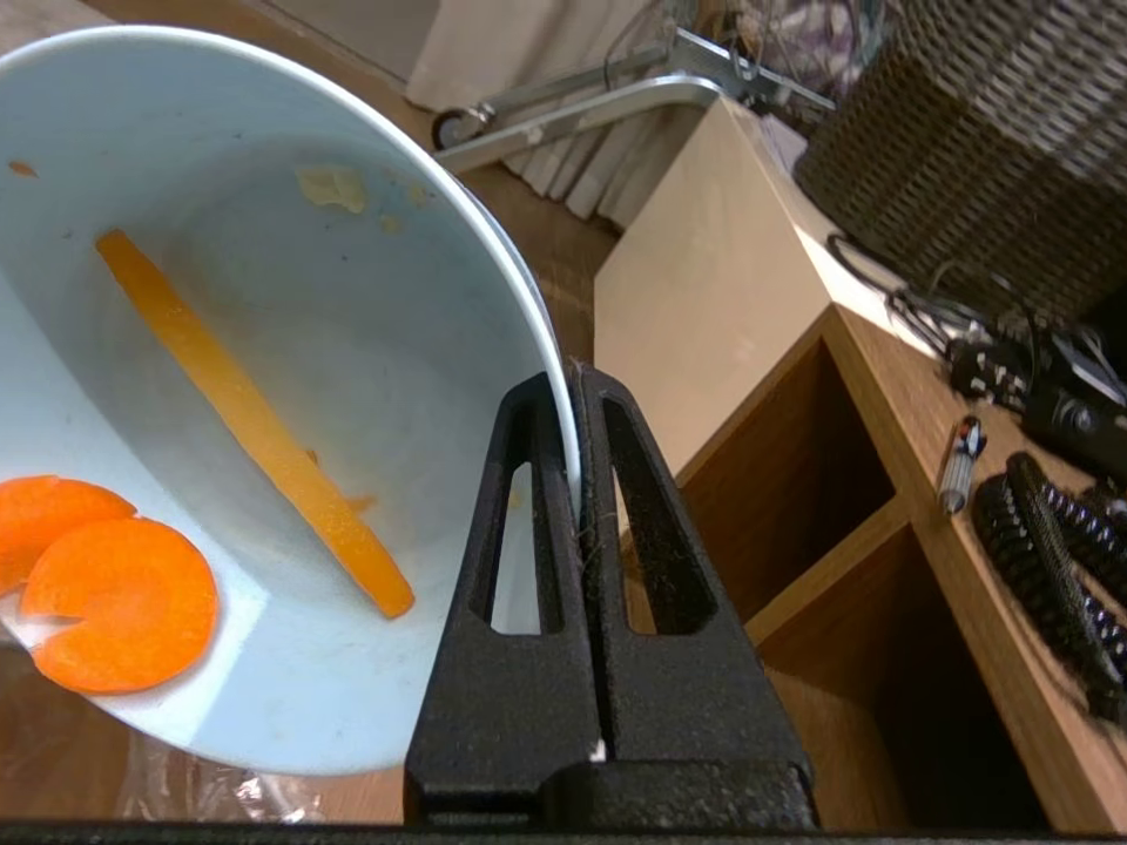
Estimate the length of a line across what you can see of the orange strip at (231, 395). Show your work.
Actual span ≈ 9.6 cm
Opposite edges: (103, 235), (405, 611)
Span in the image = √((405 − 103)² + (611 − 235)²) = 482 px
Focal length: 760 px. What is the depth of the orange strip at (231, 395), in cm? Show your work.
Depth = focal length × actual span / span in the image = 760 × 9.6 / 482 = 15.1 cm
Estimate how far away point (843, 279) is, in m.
0.547
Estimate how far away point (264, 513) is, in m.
0.173
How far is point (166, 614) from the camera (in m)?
0.139
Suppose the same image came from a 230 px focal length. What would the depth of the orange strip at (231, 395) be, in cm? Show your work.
Depth = focal length × actual span / span in the image = 230 × 9.6 / 482 = 4.6 cm
